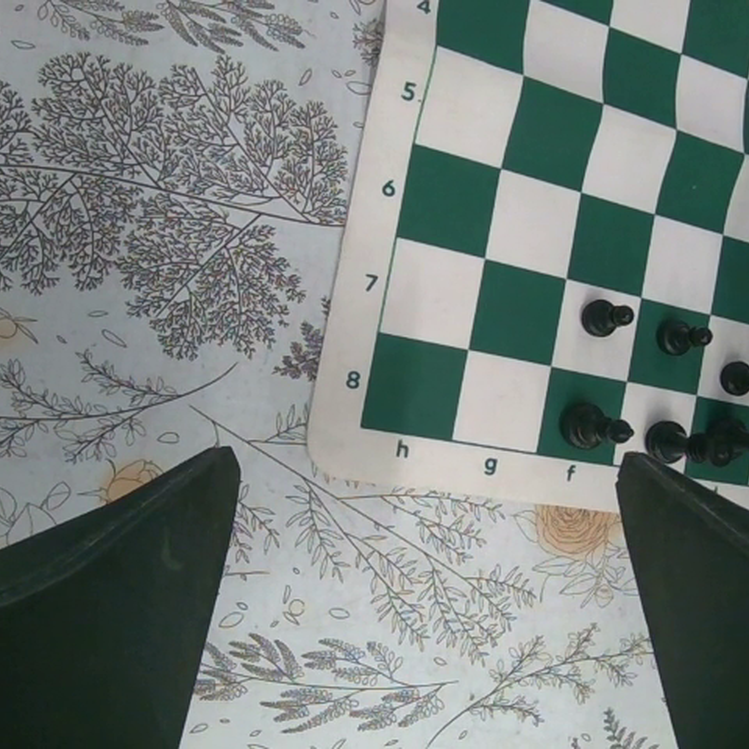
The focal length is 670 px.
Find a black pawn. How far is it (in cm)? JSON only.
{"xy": [682, 336], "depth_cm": 29.1}
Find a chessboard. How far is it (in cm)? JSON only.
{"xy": [706, 163], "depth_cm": 29.8}
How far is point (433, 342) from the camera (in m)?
0.26
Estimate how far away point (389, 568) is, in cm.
26.2
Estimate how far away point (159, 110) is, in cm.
23.2
